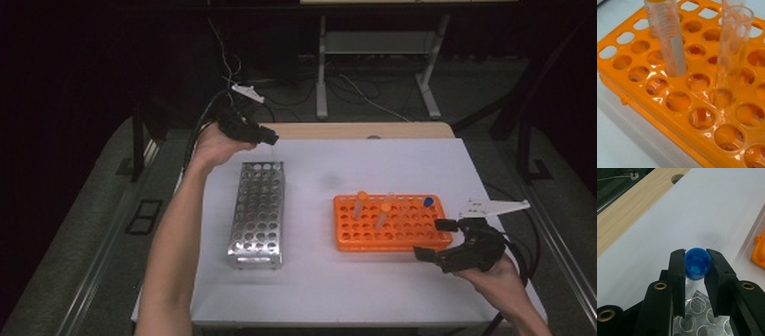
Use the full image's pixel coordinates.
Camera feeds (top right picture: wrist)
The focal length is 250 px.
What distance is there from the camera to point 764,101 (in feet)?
0.573

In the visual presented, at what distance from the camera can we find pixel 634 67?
0.207 meters

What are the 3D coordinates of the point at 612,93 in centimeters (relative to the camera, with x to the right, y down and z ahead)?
(-7.3, 1.0, 25.6)

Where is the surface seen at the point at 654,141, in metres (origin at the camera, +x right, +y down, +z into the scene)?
(-0.024, 0.051, 0.217)

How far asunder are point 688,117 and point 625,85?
0.060 metres

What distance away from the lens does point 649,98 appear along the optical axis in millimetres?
186

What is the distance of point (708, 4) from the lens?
0.801 ft

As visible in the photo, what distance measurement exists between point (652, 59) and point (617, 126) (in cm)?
7.3

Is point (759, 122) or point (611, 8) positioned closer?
point (759, 122)

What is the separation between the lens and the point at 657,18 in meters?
0.148

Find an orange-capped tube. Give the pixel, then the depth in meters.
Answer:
(664, 15), 0.146 meters

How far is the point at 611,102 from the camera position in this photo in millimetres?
249

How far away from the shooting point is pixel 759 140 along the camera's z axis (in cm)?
15.8

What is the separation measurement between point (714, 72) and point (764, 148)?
0.068 meters

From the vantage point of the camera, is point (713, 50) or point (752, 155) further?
point (713, 50)

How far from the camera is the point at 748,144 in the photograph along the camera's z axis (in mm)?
157

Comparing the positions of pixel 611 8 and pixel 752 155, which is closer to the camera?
pixel 752 155

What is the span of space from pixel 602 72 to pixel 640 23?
0.267 feet
